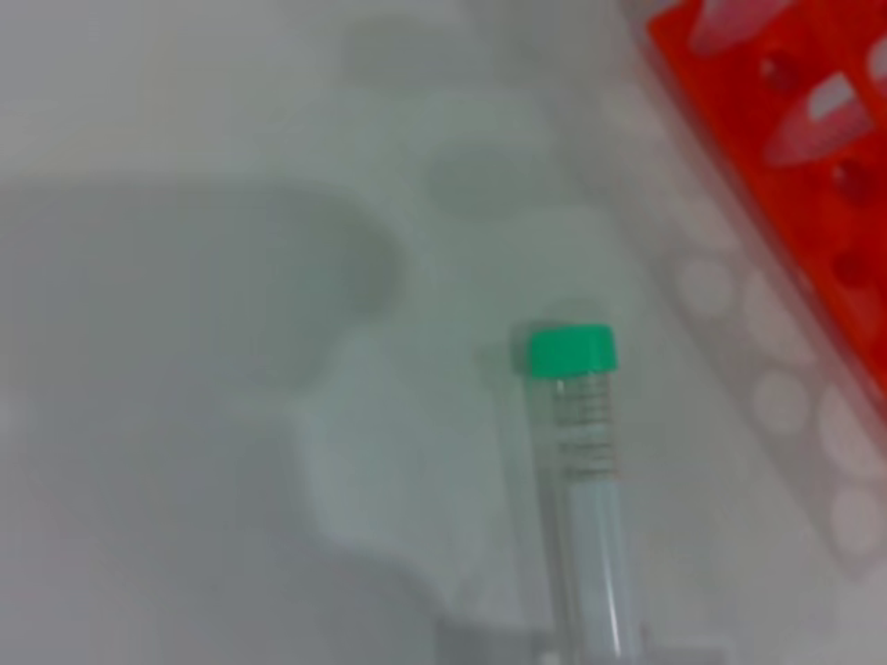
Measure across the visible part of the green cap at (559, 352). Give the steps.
Real size ≈ 2.1 cm
Edge pixels: (529, 357), (614, 345)
Apparent size = √((614 - 529)² + (357 - 345)²) = 86 px
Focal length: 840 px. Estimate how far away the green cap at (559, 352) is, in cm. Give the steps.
Distance = focal length × real size / apparent size = 840 × 2.1 / 86 = 20.5 cm
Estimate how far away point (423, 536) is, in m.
0.201
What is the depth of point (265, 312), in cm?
20.1
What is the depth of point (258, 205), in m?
0.205
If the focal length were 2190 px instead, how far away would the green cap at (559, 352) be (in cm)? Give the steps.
Distance = focal length × real size / apparent size = 2190 × 2.1 / 86 = 53.5 cm
